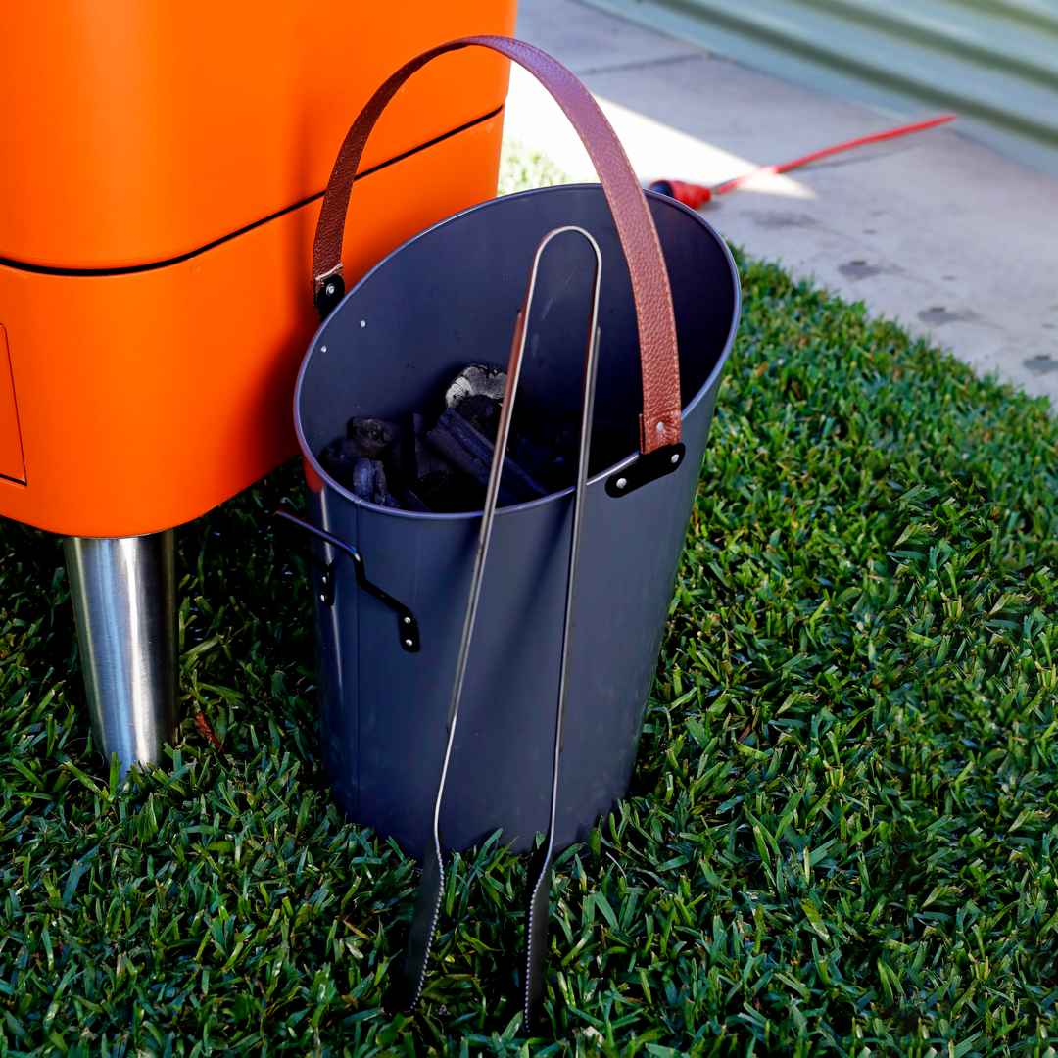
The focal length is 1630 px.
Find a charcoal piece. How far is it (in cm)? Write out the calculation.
Pixel: (480, 458)
Opposite edges: (437, 424), (536, 499)
Size in the image = √((536 − 437)² + (499 − 424)²) = 124 px
Actual size ≈ 8.2 cm
Distance from the camera = focal length × actual size ÷ size in the image = 1630 × 8.2 ÷ 124 = 107.8 cm
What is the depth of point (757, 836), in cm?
110.5
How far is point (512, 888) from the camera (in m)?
1.072
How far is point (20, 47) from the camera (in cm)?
85.7
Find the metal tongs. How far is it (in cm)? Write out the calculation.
Pixel: (543, 854)
Opposite edges: (409, 1006), (581, 232)
Size in the image = √((581 − 409)² + (1006 − 232)²) = 793 px
Actual size ≈ 47.5 cm
Distance from the camera = focal length × actual size ÷ size in the image = 1630 × 47.5 ÷ 793 = 97.6 cm
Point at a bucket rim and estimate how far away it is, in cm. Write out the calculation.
Pixel: (551, 494)
Opposite edges: (300, 447), (738, 272)
Size in the image = √((738 − 300)² + (447 − 272)²) = 472 px
Actual size ≈ 27.4 cm
Distance from the camera = focal length × actual size ÷ size in the image = 1630 × 27.4 ÷ 472 = 94.6 cm
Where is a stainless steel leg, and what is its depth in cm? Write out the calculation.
Pixel: (127, 642)
Opposite edges: (119, 538), (137, 762)
Size in the image = √((137 − 119)² + (762 − 538)²) = 225 px
Actual size ≈ 15.0 cm
Distance from the camera = focal length × actual size ÷ size in the image = 1630 × 15.0 ÷ 225 = 108.7 cm
